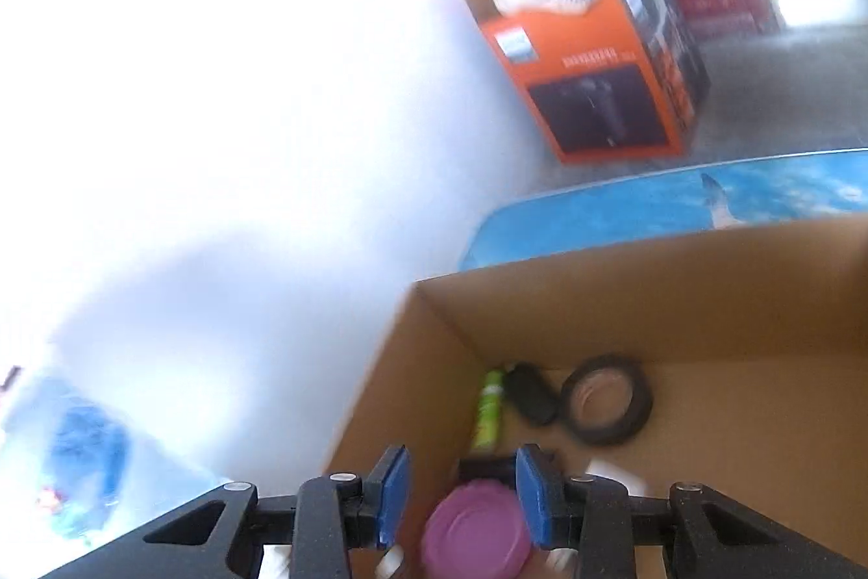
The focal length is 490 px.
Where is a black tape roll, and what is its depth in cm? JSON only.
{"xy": [620, 412], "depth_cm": 32.0}
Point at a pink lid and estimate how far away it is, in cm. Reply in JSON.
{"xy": [476, 544], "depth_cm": 31.3}
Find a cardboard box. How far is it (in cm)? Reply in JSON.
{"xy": [613, 80], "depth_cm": 103.8}
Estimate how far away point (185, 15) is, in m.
0.653
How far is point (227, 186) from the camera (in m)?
0.790
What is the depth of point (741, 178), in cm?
40.5
